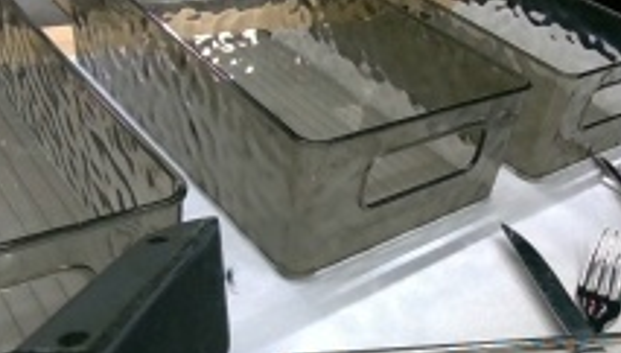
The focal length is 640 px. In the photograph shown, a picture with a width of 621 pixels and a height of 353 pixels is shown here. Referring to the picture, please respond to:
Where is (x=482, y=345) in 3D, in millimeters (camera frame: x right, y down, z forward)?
(76, 74, 267)

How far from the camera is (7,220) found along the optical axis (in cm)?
31.2

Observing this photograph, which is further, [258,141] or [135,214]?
[258,141]

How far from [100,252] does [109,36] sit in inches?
8.53

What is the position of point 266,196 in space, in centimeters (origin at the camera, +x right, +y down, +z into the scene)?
(-1.8, 0.9, 29.2)

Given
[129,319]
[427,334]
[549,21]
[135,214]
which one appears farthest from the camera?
[549,21]

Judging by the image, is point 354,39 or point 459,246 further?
point 354,39

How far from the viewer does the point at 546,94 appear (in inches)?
14.36

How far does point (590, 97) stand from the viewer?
1.235 ft

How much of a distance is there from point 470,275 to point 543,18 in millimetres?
303

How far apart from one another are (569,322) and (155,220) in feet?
0.62

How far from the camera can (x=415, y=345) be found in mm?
273

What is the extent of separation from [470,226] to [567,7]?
0.26 meters

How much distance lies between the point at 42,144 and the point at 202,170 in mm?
88

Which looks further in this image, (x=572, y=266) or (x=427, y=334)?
(x=572, y=266)

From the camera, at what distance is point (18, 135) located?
36.9cm

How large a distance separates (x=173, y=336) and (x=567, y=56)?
0.51 metres

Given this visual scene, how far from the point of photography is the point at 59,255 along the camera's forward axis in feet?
0.66

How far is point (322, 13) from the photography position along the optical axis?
1.549 ft

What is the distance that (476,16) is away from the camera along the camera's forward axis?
583 mm

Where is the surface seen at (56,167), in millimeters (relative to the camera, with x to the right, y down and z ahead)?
(-126, -4, 346)

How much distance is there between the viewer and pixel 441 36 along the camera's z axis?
0.38 meters

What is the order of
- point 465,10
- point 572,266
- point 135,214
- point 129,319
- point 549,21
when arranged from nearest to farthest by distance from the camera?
1. point 129,319
2. point 135,214
3. point 572,266
4. point 549,21
5. point 465,10
